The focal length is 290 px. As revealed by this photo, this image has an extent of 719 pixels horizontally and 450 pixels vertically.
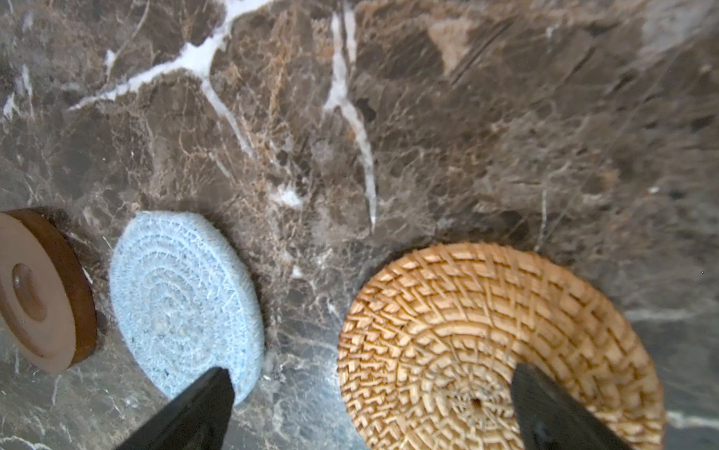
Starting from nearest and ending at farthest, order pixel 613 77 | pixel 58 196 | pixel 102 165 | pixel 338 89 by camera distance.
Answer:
pixel 613 77 → pixel 338 89 → pixel 102 165 → pixel 58 196

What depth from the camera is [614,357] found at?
0.275ft

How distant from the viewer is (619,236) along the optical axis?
0.082 m

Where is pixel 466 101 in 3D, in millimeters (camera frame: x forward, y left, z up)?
(89, -34, 36)

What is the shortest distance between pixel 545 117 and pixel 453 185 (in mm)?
32

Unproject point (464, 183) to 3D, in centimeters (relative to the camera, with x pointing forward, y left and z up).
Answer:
(9.5, -3.5, 1.3)

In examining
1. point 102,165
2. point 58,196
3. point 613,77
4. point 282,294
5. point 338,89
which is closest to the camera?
point 613,77

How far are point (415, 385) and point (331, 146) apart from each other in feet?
0.297

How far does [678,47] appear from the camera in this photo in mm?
68

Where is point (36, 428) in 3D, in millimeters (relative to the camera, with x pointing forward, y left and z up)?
(283, 293, -172)

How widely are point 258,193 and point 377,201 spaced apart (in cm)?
5.5

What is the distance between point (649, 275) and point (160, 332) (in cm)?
21.4

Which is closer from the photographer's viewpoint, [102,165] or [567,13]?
[567,13]

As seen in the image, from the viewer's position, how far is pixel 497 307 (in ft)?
0.310

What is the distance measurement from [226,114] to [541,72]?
11.8 centimetres

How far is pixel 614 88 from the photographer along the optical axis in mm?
75

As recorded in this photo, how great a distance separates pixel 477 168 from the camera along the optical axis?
0.092 meters

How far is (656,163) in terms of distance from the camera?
0.246ft

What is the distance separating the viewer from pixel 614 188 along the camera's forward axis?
3.13 inches

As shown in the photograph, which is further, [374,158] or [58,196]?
[58,196]

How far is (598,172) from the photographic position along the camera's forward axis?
3.16 inches

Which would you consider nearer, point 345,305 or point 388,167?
point 388,167

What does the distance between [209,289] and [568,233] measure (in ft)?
0.490
